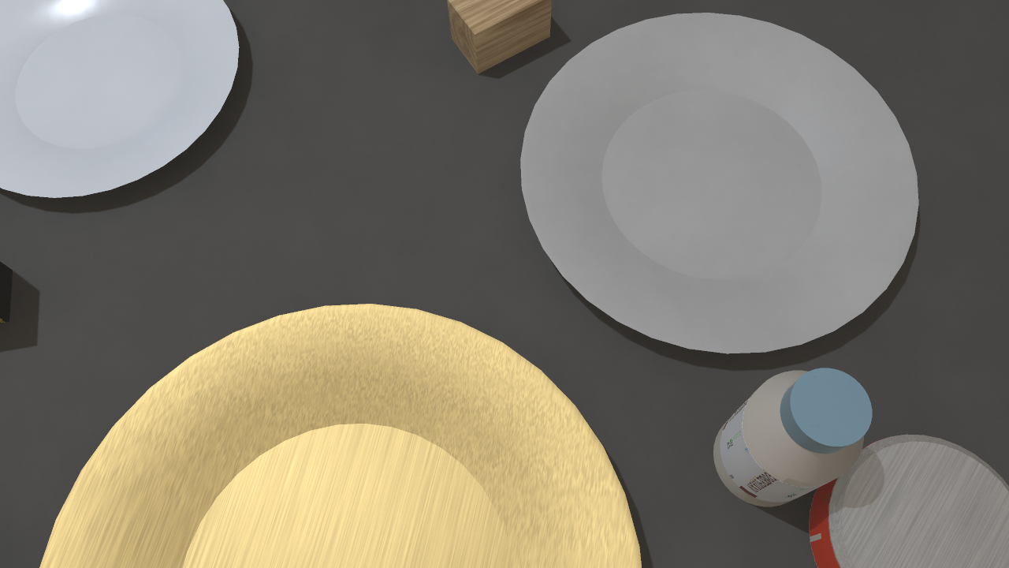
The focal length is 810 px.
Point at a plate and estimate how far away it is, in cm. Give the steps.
Pixel: (719, 183)
Endpoints: (532, 113), (906, 253)
Size in pixels = √((906 - 532)² + (253 - 113)²) = 399 px
True size ≈ 20.8 cm
Depth = focal length · true size / size in pixels = 810 · 20.8 / 399 = 42.2 cm
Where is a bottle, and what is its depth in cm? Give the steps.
Pixel: (793, 435)
Endpoints: (766, 381), (819, 487)
Size in pixels = √((819 - 766)² + (487 - 381)²) = 119 px
True size ≈ 4.5 cm
Depth = focal length · true size / size in pixels = 810 · 4.5 / 119 = 30.6 cm
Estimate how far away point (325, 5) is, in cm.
50.6
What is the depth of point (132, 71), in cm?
48.4
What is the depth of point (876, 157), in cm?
43.7
